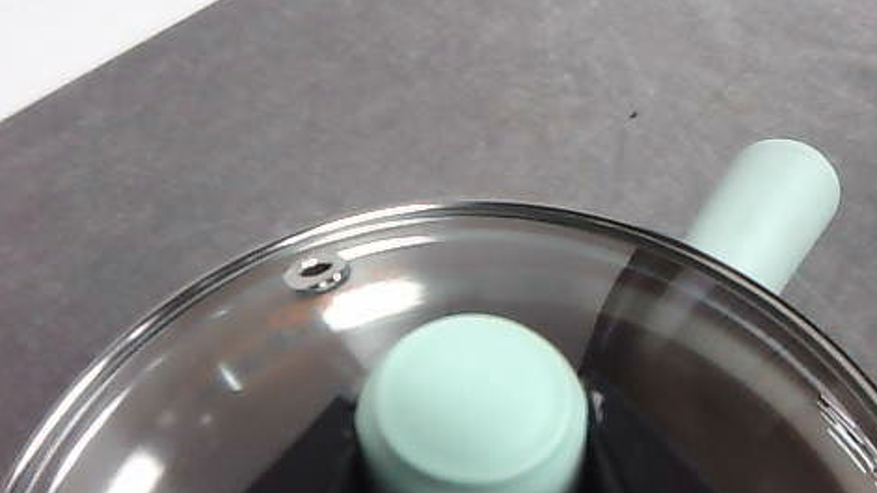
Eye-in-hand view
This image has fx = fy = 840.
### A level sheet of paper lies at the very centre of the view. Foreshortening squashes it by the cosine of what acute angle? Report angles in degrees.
roughly 44 deg

